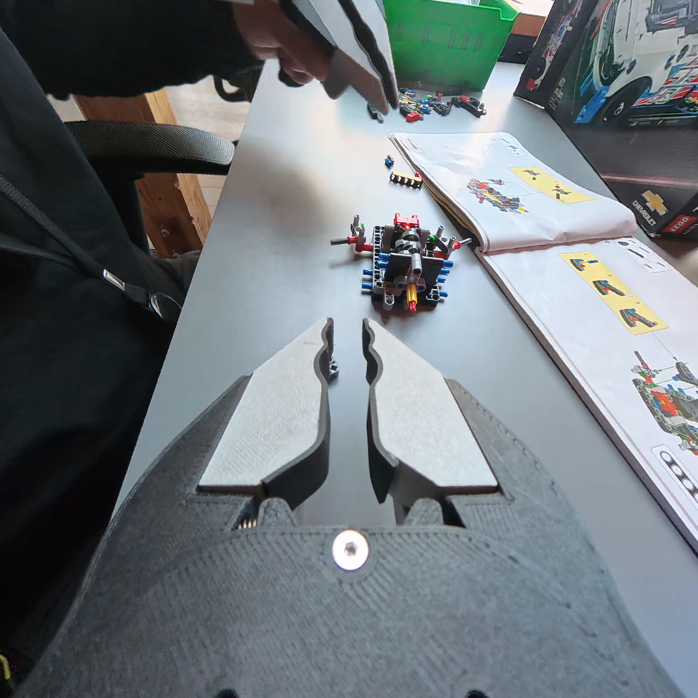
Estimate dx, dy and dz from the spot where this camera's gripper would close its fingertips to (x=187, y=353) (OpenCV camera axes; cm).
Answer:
(-11.0, 1.7, 4.7)

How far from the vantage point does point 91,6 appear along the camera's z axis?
0.271 m

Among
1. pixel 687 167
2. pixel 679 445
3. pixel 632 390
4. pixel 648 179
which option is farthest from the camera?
pixel 648 179

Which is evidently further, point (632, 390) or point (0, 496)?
point (632, 390)

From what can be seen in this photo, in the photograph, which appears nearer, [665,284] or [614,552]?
[614,552]

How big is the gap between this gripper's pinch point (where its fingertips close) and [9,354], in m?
0.184

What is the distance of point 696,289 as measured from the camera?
0.910 ft

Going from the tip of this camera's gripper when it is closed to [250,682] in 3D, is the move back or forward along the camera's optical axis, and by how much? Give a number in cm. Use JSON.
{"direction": "back", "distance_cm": 11.6}

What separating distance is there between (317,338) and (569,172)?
1.603 feet

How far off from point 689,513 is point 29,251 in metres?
0.399

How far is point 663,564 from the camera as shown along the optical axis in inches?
6.11

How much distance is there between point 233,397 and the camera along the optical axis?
3.44 inches

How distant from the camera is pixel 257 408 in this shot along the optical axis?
8.3 cm

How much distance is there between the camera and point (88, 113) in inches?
29.63

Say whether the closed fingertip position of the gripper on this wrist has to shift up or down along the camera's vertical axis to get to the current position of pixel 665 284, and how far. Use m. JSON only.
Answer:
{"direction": "up", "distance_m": 0.048}

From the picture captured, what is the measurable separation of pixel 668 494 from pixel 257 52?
1.685ft

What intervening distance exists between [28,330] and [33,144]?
0.396 feet

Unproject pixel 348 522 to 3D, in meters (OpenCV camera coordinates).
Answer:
(0.000, 0.091, 0.154)

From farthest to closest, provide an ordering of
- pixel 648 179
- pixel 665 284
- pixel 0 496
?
pixel 648 179 → pixel 665 284 → pixel 0 496

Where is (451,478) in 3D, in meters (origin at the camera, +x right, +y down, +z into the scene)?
(0.023, 0.029, 0.066)

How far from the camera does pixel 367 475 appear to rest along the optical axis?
0.167m

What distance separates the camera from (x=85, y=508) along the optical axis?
0.199m

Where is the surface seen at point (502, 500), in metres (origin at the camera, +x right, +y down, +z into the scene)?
(0.032, 0.032, 0.062)

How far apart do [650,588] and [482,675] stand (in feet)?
0.633

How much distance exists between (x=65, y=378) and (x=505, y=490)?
0.777ft

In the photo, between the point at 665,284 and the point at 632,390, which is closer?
the point at 632,390

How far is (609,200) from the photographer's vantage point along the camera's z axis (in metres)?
0.330
